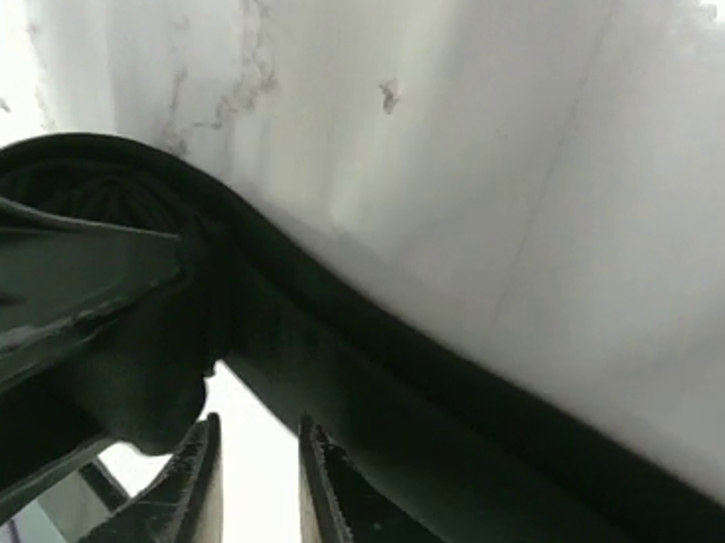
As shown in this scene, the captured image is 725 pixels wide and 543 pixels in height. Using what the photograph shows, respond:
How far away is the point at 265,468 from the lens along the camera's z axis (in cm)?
20.2

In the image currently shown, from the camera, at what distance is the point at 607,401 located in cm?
10.9

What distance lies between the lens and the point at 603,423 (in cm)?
11.1

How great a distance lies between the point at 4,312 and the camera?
0.408ft

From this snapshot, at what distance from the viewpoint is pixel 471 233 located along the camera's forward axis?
11.5 cm

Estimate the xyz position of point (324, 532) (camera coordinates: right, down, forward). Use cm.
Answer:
(-0.5, 3.2, 9.2)

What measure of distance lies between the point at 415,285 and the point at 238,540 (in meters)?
0.148

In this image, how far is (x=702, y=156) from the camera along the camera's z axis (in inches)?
3.42

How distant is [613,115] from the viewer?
0.092m

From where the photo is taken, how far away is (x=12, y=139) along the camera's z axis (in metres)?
0.236

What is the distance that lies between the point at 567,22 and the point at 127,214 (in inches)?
4.09

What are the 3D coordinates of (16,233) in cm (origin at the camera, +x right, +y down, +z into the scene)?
(-6.4, -0.7, 13.8)

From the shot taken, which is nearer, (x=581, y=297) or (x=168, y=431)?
(x=581, y=297)

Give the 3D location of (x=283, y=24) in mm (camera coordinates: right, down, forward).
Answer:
(-13, -39, 125)

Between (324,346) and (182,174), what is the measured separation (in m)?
0.049

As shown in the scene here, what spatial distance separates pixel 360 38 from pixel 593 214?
0.137ft

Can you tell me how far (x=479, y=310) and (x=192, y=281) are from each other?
0.062 m

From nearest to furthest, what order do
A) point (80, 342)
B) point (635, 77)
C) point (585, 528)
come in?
1. point (635, 77)
2. point (585, 528)
3. point (80, 342)

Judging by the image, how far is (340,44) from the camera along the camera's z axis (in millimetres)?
118

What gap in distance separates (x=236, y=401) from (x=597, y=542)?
107 mm

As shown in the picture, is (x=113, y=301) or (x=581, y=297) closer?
(x=581, y=297)

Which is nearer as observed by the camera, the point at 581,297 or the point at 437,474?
the point at 581,297

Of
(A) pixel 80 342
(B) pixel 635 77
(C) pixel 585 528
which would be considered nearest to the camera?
(B) pixel 635 77
